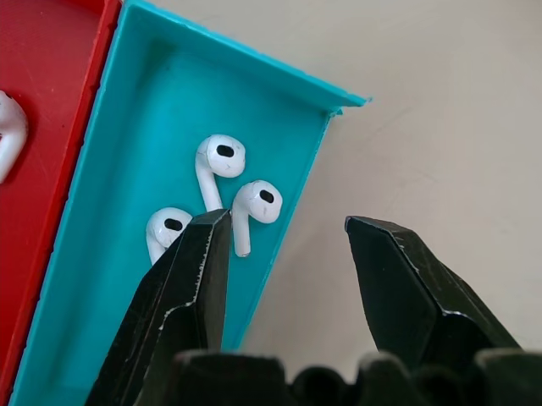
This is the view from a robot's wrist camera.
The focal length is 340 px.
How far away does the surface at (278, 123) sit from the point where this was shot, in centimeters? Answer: 13.1 cm.
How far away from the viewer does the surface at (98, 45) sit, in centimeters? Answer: 9.1 cm.
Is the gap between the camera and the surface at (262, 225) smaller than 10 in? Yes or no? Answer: Yes.
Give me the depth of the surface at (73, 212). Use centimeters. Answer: 9.9 cm.
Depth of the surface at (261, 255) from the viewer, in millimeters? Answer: 139 mm.
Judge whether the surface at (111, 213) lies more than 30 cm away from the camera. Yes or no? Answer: No.
